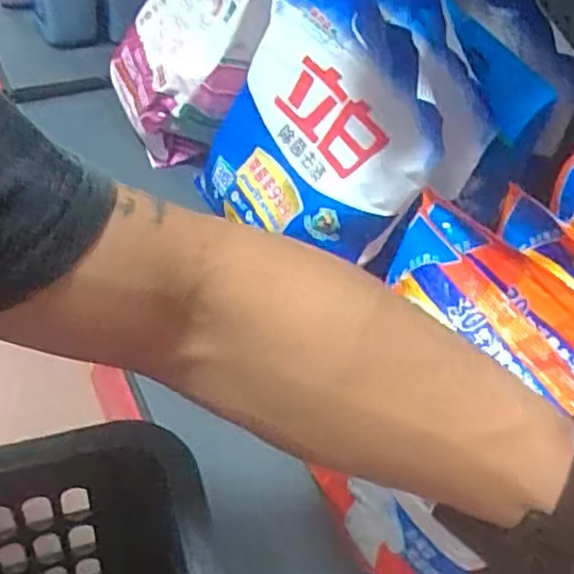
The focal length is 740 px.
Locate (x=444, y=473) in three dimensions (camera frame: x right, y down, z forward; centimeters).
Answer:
(6.6, 7.8, 31.6)

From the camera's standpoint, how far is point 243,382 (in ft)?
1.04

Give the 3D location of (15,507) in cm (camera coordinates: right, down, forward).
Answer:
(-14.4, 11.7, 39.6)

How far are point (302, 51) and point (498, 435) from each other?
39.8 cm

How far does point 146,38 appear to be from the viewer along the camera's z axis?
734 mm

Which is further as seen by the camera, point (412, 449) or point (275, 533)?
point (275, 533)

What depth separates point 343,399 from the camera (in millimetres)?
305

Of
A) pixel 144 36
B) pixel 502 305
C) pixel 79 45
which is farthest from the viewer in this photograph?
pixel 79 45

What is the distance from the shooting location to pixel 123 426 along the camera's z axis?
1.312 feet

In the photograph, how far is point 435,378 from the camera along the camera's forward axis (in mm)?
308

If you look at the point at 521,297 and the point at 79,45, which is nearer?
the point at 521,297

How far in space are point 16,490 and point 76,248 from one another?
17.9 cm

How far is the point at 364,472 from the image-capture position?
32.7 cm

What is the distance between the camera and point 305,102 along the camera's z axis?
0.61 m

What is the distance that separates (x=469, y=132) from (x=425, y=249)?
0.13 metres

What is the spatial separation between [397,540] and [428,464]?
14.4 centimetres

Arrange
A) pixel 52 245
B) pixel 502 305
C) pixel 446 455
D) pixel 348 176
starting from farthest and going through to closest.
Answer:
pixel 348 176
pixel 502 305
pixel 446 455
pixel 52 245

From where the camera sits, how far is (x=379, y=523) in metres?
0.45

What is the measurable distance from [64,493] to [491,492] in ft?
0.75

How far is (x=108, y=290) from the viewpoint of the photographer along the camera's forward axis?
0.28 m

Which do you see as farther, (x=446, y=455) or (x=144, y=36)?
(x=144, y=36)

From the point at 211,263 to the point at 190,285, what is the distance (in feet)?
0.04

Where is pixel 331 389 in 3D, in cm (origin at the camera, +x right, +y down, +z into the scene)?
(1.8, 4.1, 30.4)
